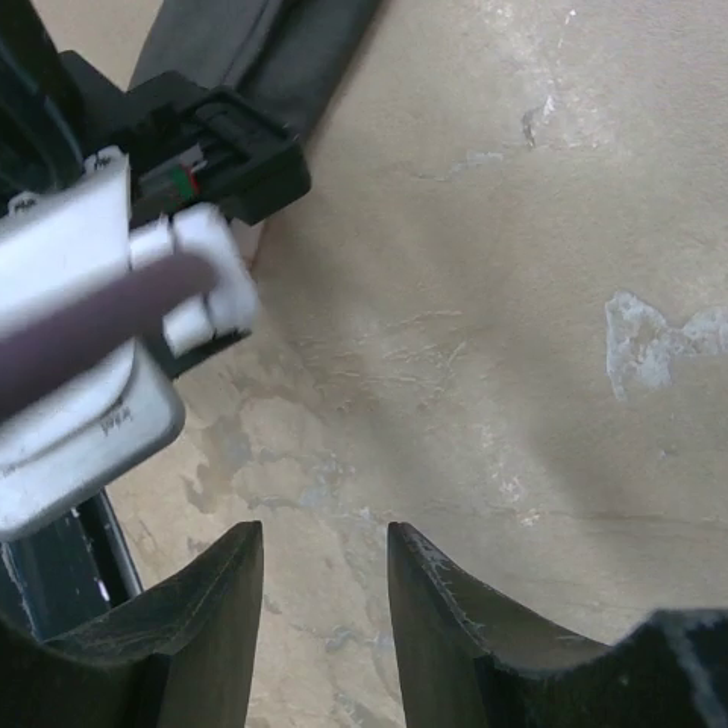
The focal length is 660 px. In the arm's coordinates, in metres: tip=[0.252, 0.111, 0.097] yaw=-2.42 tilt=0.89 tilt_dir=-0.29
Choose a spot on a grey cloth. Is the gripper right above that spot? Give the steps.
Grey cloth: pixel (263, 46)
Where the gripper would land: (470, 473)
Offset right in the picture: about -0.077 m
Offset up in the picture: about 0.159 m
Picture right, in the arm's axes = (cos(yaw), sin(yaw)) = (cos(-2.42), sin(-2.42)) = (-0.751, -0.661)
Picture up, in the arm's axes = (-sin(yaw), cos(yaw)) = (0.661, -0.751)
Move = offset right * picture right + offset up * picture up = -0.077 * (-0.751, -0.661) + 0.159 * (0.661, -0.751) = (0.163, -0.069) m
Goal = tip + move = (0.252, 0.111) + (0.163, -0.069) = (0.415, 0.042) m
Distance to move = sqrt(0.163^2 + (-0.069)^2) = 0.177 m
Lined up (within 0.02 m)? 0.177 >= 0.02, so no
